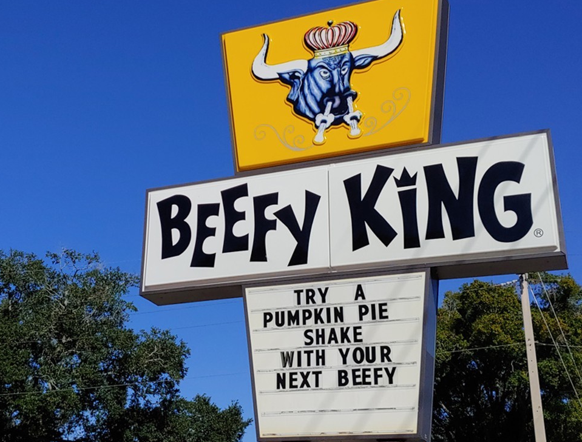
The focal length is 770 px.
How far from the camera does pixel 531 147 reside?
842 cm

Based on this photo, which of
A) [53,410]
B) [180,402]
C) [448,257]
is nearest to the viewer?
[448,257]

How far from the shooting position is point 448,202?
28.0ft

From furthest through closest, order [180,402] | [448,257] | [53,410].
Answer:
[180,402] > [53,410] > [448,257]

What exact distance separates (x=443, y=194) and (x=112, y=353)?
28.0 meters

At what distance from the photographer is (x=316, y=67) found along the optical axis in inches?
382

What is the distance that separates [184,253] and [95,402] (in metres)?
25.6

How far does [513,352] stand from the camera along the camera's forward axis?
36.6 m

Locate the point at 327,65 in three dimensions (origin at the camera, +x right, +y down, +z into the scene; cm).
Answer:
(46, -194, 961)

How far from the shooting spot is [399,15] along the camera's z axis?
940 cm

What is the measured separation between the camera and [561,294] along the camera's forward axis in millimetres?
39299

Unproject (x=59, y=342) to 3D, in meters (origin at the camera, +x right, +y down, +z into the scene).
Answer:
(-9.99, 5.27, 33.87)

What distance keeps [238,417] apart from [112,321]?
10465 millimetres

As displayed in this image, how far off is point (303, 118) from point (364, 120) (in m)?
0.81

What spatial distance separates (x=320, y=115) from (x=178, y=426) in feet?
94.8

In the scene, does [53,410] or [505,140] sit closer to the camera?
[505,140]

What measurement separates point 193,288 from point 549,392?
30.9m

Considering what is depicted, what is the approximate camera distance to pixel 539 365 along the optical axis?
115ft

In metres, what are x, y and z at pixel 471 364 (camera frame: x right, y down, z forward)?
(9.16, 7.28, 38.77)

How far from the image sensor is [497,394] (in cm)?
3950

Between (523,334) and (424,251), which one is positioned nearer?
(424,251)

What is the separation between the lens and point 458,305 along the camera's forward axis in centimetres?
3991

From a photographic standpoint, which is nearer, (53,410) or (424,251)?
(424,251)
